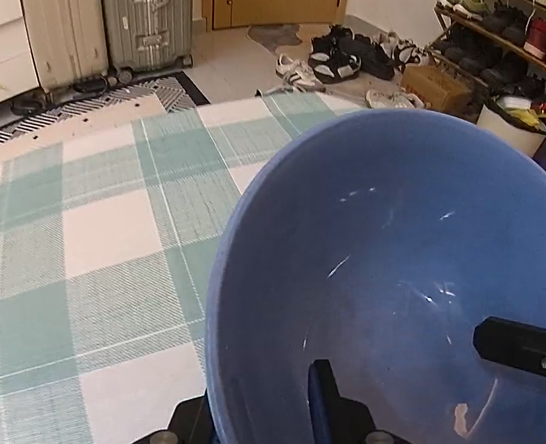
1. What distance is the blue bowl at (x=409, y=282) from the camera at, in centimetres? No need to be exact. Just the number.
19
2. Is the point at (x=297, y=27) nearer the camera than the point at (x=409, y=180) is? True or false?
false
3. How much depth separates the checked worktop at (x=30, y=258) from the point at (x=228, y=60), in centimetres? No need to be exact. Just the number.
189
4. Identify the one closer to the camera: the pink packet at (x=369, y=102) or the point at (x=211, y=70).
pink packet not found
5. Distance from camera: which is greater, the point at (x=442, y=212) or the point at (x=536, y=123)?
point at (x=536, y=123)
